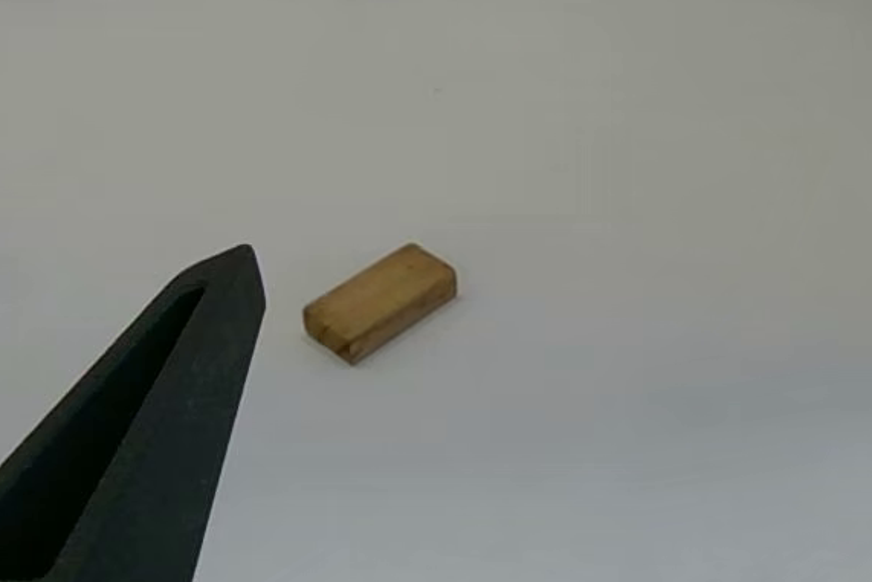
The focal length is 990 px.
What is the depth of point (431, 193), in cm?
48.0
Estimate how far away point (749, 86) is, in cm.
56.2
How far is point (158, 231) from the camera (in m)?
0.456
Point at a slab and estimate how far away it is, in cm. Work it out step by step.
Pixel: (379, 303)
Opposite edges: (317, 343), (445, 262)
Span in the image = √((445 − 317)² + (343 − 262)²) = 151 px
Actual span ≈ 6.2 cm
Distance from the camera = focal length × actual span ÷ span in the image = 990 × 6.2 ÷ 151 = 40.6 cm
